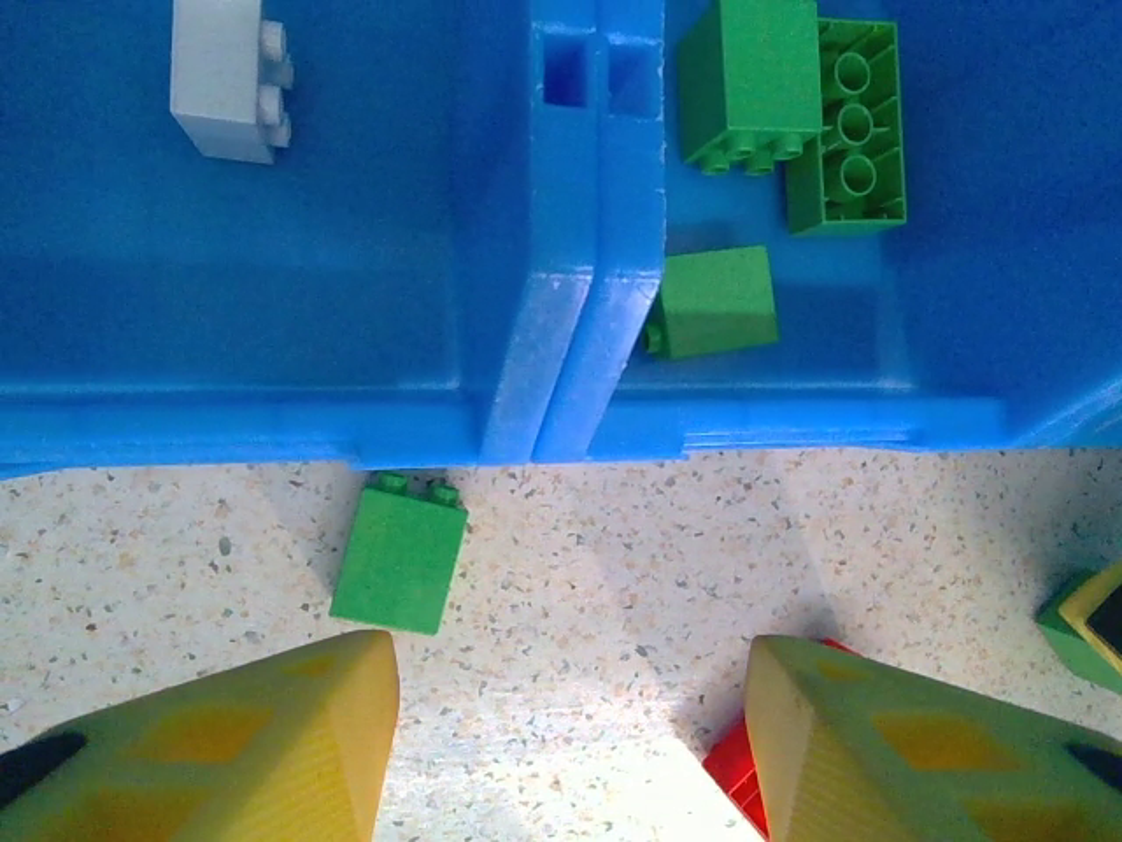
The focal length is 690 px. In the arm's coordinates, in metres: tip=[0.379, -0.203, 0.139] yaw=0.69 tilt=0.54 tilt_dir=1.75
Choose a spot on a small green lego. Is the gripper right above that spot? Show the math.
Small green lego: pixel (714, 306)
Where the gripper would land: (466, 534)
Error right in the image: about 0.076 m
Error up in the image: about 0.068 m
Image right, in the arm's axes = (cos(yaw), sin(yaw)) = (cos(0.69), sin(0.69)) = (0.771, 0.637)
Image up, in the arm's axes = (-sin(yaw), cos(yaw)) = (-0.637, 0.771)
Move = error right * image right + error up * image up = 0.076 * (0.771, 0.637) + 0.068 * (-0.637, 0.771) = (0.015, 0.101) m
Target = tip + move = (0.379, -0.203) + (0.015, 0.101) = (0.394, -0.102) m
Length of the move = sqrt(0.015^2 + 0.101^2) = 0.102 m
Lined up (within 0.02 m)? 0.102 >= 0.02, so no
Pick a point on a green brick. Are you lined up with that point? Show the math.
Green brick: pixel (1080, 658)
Where the gripper would land: (466, 534)
Error right in the image: about 0.239 m
Error up in the image: about -0.060 m
Image right, in the arm's axes = (cos(yaw), sin(yaw)) = (cos(0.69), sin(0.69)) = (0.771, 0.637)
Image up, in the arm's axes = (-sin(yaw), cos(yaw)) = (-0.637, 0.771)
Move = error right * image right + error up * image up = 0.239 * (0.771, 0.637) + (-0.060) * (-0.637, 0.771) = (0.222, 0.106) m
Target = tip + move = (0.379, -0.203) + (0.222, 0.106) = (0.601, -0.097) m
Length of the move = sqrt(0.222^2 + 0.106^2) = 0.246 m
Lined up (within 0.02 m)? 0.246 >= 0.02, so no
